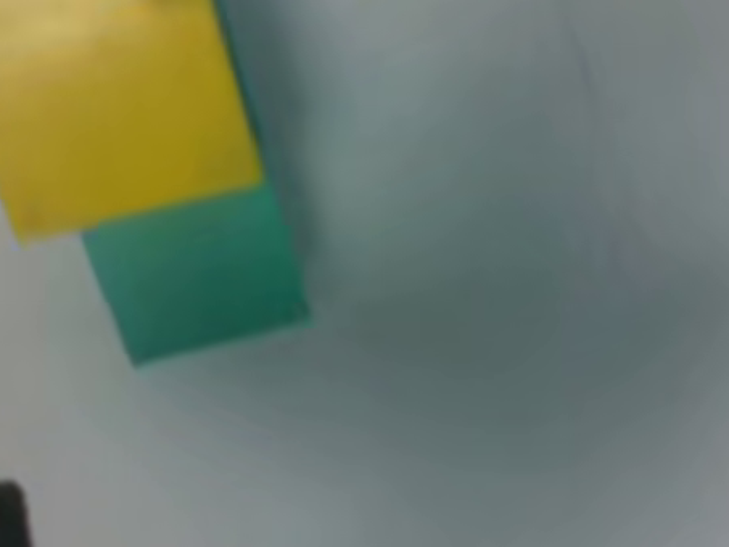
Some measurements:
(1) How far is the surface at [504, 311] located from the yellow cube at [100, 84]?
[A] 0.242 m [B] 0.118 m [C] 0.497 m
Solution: B
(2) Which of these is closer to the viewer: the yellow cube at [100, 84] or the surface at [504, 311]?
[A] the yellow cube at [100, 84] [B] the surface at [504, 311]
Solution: A
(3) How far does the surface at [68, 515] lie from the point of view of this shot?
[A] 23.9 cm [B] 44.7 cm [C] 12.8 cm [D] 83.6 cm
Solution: A
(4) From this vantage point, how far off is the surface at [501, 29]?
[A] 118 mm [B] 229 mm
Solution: B
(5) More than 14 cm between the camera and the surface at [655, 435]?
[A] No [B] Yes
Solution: B
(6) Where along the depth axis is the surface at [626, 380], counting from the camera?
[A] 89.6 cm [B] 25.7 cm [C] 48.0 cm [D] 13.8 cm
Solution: B
